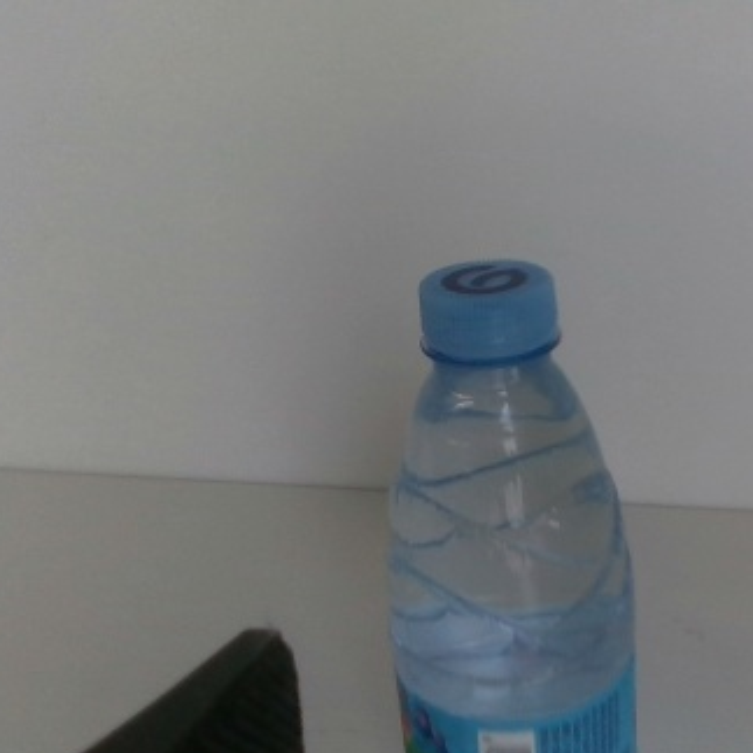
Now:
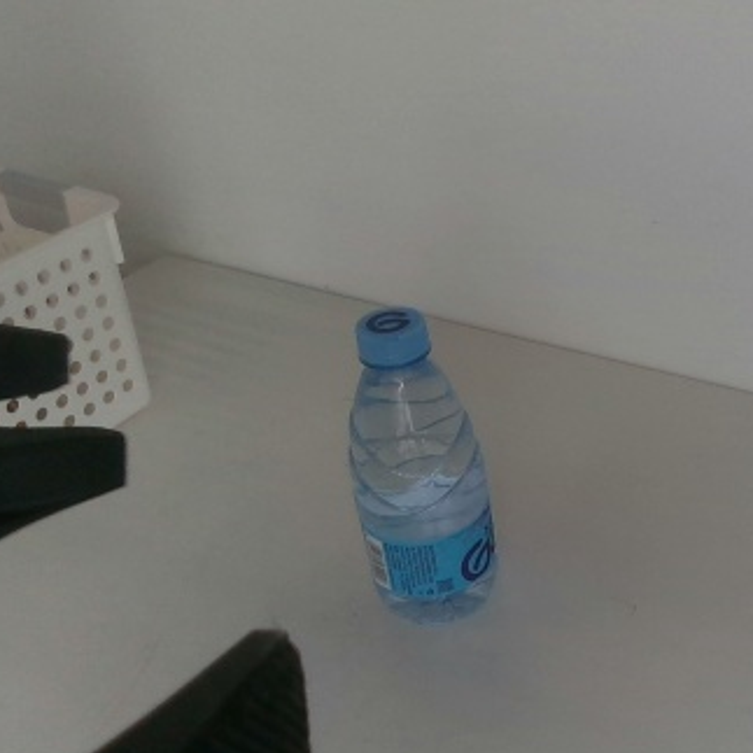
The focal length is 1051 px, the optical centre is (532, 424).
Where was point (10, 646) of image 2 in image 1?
out of view
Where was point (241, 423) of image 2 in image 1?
out of view
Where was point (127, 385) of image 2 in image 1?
out of view
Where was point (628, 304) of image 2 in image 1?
out of view
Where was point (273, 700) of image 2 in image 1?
on the gripper
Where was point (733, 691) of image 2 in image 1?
out of view
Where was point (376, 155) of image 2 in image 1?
out of view
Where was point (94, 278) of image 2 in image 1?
out of view
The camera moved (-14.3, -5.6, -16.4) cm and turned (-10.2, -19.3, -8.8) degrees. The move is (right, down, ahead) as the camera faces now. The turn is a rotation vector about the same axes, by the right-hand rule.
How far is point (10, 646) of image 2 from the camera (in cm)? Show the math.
In image 1: out of view, so can't triangulate
Depth ≈ 54.5 cm
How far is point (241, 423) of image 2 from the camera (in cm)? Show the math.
In image 1: out of view, so can't triangulate
Depth ≈ 71.0 cm
